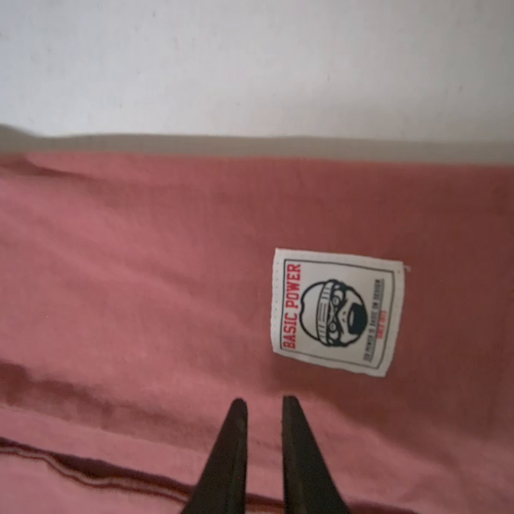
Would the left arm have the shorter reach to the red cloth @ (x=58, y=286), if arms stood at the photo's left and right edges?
yes
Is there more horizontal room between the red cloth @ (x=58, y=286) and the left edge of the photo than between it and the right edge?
no
